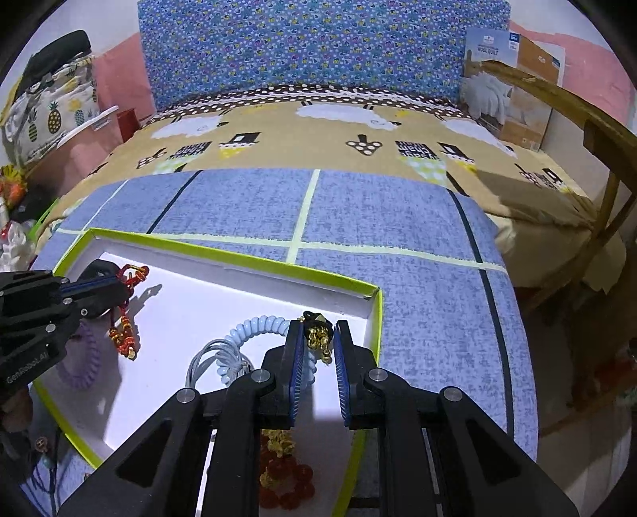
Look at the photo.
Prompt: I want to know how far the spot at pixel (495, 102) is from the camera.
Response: ~25.2 in

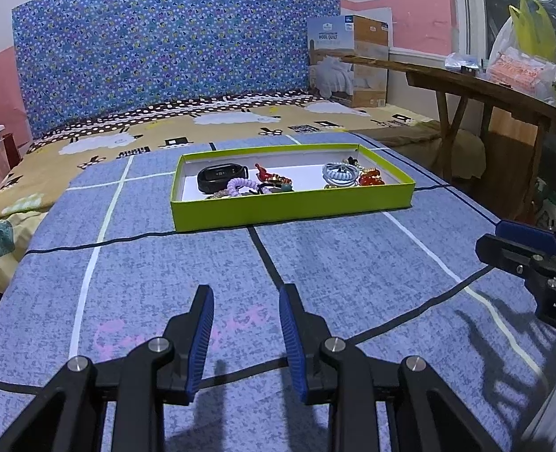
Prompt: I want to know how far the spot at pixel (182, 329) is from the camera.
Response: ~3.3 in

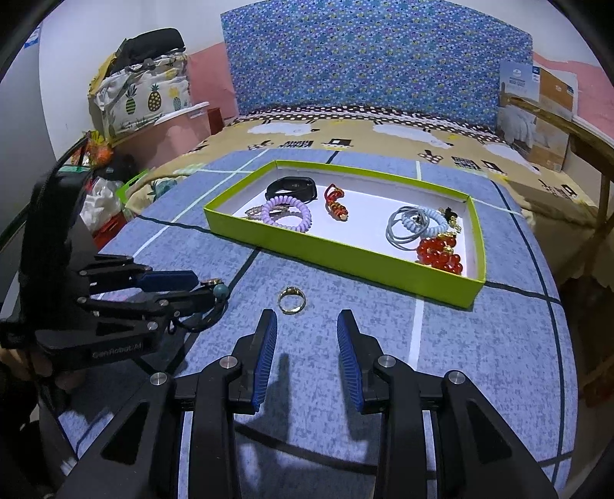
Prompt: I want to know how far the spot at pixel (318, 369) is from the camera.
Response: ~5.6 in

